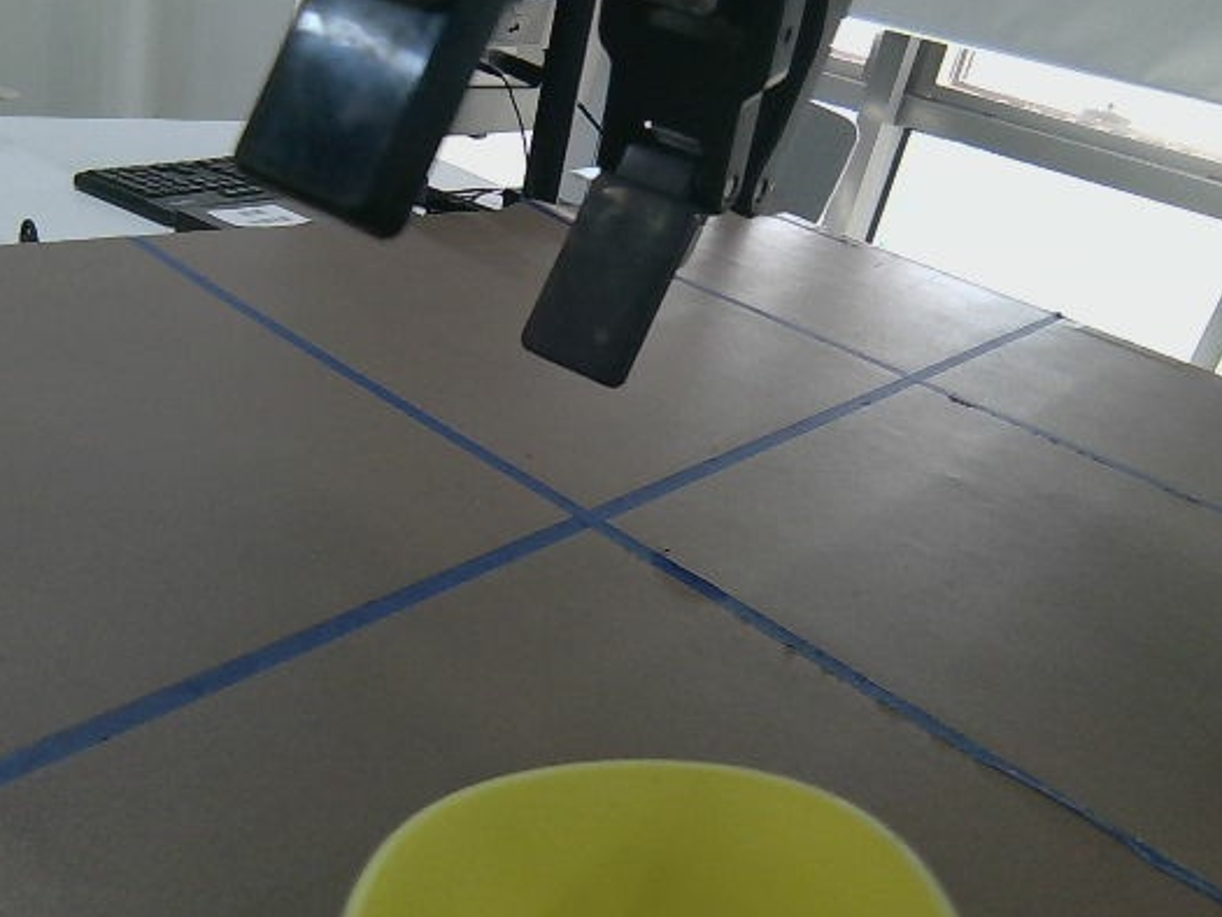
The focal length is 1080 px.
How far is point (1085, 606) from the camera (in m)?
0.55
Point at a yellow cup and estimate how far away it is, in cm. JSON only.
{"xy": [608, 876], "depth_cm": 18.5}
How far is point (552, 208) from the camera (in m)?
1.03
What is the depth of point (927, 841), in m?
0.36
